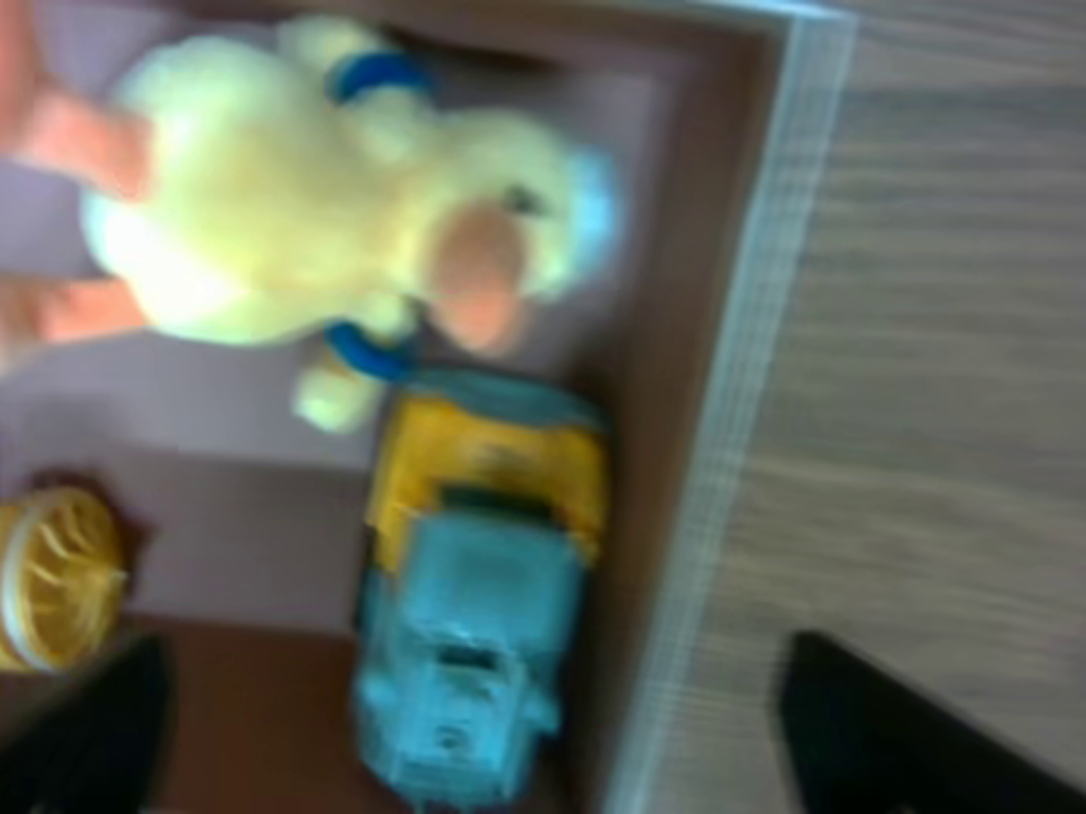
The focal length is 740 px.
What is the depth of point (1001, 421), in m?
0.231
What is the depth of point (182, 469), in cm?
23.4
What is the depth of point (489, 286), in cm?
15.4
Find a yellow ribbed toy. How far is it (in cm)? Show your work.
Position in the image: (28, 602)
Edges: (28, 496), (28, 670)
Apparent size = 670 − 496 = 174 px
True size ≈ 4.8 cm
Distance = focal length × true size ÷ apparent size = 740 × 4.8 ÷ 174 = 20.4 cm
